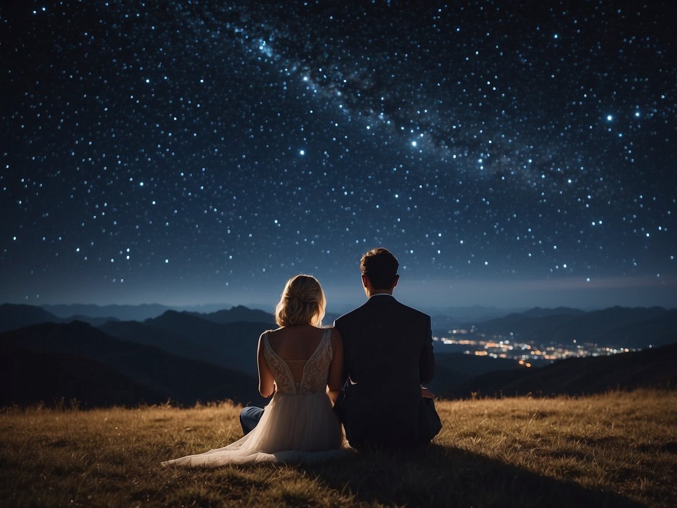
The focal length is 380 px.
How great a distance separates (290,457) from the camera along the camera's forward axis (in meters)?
4.13

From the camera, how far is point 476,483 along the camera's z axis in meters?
3.34

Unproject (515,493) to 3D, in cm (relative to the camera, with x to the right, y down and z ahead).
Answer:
(154, 210, 322)

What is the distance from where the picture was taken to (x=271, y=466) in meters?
3.94

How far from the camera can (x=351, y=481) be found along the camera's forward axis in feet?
11.3

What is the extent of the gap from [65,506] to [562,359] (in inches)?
2664

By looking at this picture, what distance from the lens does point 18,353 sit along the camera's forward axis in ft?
191

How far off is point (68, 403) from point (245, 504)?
5184 centimetres

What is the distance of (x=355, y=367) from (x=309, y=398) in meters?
0.81

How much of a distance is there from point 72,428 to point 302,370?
15.8 feet

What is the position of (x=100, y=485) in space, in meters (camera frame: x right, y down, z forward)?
(-2.12, 2.07, 3.43)

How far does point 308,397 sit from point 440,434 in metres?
2.40

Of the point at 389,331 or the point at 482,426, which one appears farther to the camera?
the point at 482,426

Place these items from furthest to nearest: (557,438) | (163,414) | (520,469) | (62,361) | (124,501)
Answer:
(62,361) > (163,414) > (557,438) > (520,469) > (124,501)

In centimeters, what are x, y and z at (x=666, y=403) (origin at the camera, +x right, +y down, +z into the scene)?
(719, 329, 800)

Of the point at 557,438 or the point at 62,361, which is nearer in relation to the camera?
the point at 557,438

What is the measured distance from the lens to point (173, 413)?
8348mm

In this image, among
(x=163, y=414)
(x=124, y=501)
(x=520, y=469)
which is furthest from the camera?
(x=163, y=414)

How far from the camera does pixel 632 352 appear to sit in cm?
5073

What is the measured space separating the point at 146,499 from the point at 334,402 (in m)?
2.20

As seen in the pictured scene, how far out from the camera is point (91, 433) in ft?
20.0

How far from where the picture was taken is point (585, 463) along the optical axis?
4.02 metres

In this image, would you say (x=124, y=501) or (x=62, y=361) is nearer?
(x=124, y=501)
